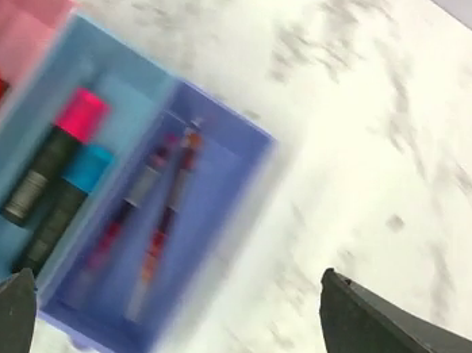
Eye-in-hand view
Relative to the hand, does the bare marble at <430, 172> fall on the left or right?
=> Pretty sure it's right.
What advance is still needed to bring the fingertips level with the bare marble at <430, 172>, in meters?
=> Something like 0.218 meters.
